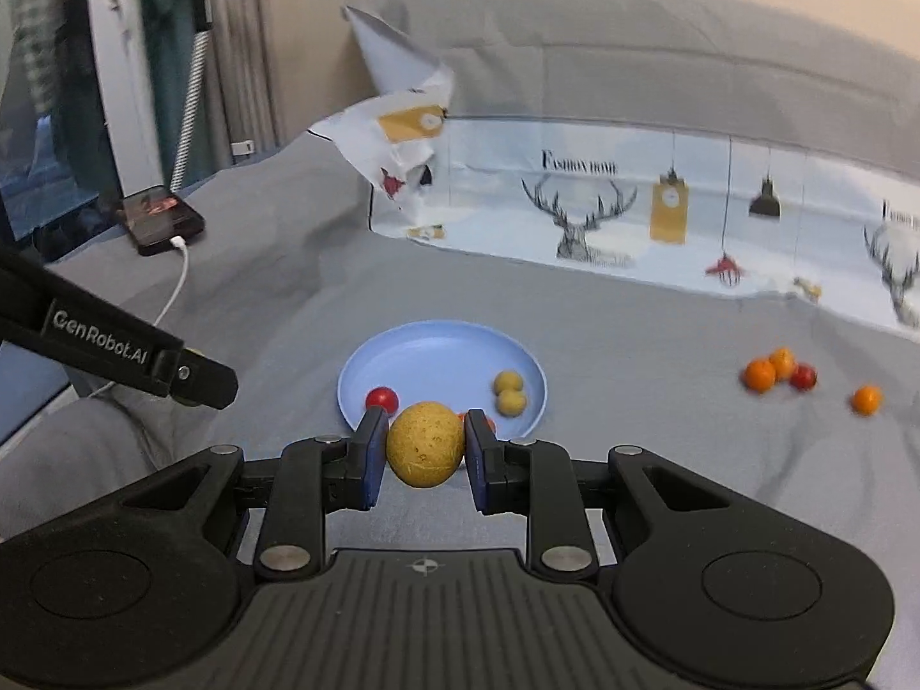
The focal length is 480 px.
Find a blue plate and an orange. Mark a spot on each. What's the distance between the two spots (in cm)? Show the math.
Blue plate: at (447, 361), depth: about 49.1 cm
Orange: at (759, 375), depth: about 41.2 cm
Gap in the image plane: about 32.9 cm
Depth gap = 49.1 - 41.2 = 7.9 cm
Distance = sqrt(gap in the image plane^2 + depth gap^2) = sqrt(32.9^2 + 7.9^2) = 33.8 cm
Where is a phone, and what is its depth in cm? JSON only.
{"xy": [152, 214], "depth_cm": 44.9}
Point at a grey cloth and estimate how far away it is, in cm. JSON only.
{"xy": [578, 50], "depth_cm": 65.0}
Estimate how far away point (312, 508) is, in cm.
7.0
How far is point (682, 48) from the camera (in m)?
0.579
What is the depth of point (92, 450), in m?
0.305
